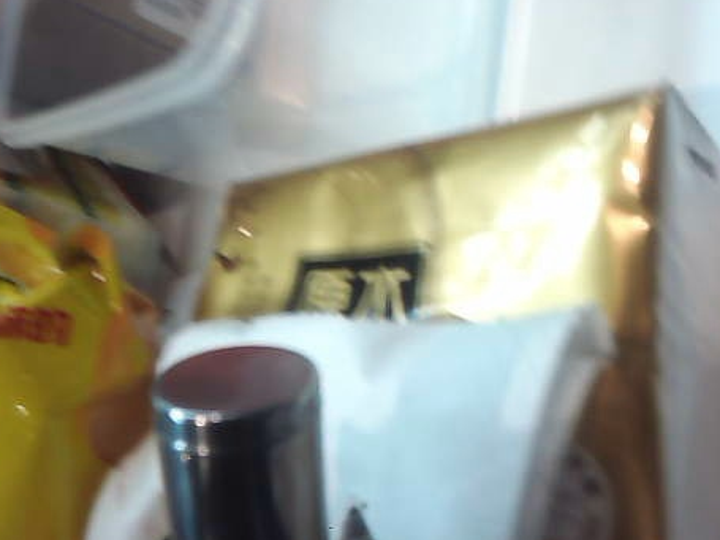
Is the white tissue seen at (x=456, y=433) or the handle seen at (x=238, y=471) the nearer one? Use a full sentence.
Between the white tissue seen at (x=456, y=433) and the handle seen at (x=238, y=471), the one more in the foreground is the handle.

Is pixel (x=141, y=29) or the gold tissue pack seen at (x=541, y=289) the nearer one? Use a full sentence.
Between pixel (x=141, y=29) and the gold tissue pack seen at (x=541, y=289), the one more in the foreground is the gold tissue pack seen at (x=541, y=289).

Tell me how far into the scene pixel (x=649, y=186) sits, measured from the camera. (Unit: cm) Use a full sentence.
Looking through the camera, pixel (x=649, y=186) is about 13.8 centimeters away.

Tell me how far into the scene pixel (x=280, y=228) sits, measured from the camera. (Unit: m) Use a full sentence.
Relative to the camera, pixel (x=280, y=228) sits at a depth of 0.195 meters.

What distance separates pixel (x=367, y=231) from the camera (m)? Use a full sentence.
The z-distance from the camera to pixel (x=367, y=231) is 0.175 meters.

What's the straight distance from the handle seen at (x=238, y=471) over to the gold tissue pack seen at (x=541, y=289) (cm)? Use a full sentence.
Measured in 3D, the distance from the handle seen at (x=238, y=471) to the gold tissue pack seen at (x=541, y=289) is 8.6 centimeters.

